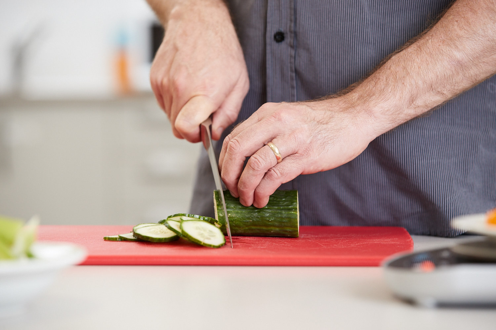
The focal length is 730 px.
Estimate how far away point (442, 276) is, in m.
0.469
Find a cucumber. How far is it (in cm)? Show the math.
Position in the image: (260, 217)
Edges: (216, 214), (299, 216)
Size in pixels = √((299 - 216)² + (216 - 214)²) = 83 px
Real size ≈ 8.3 cm
Depth = focal length × real size / size in pixels = 730 × 8.3 / 83 = 73.0 cm
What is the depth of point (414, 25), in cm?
79.0
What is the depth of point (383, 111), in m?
0.721
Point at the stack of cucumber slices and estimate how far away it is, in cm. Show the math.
Position in the image: (176, 231)
Edges: (103, 238), (220, 230)
Size in pixels = √((220 - 103)² + (238 - 230)²) = 117 px
Real size ≈ 10.9 cm
Depth = focal length × real size / size in pixels = 730 × 10.9 / 117 = 68.0 cm
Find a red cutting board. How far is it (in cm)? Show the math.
Position in the image: (243, 251)
Edges: (40, 240), (412, 246)
Size in pixels = √((412 - 40)² + (246 - 240)²) = 372 px
Real size ≈ 33.0 cm
Depth = focal length × real size / size in pixels = 730 × 33.0 / 372 = 64.8 cm
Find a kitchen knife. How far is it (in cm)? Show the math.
Position in the image: (214, 165)
Edges: (204, 121), (231, 247)
Size in pixels = √((231 - 204)² + (247 - 121)²) = 129 px
Real size ≈ 13.4 cm
Depth = focal length × real size / size in pixels = 730 × 13.4 / 129 = 75.8 cm
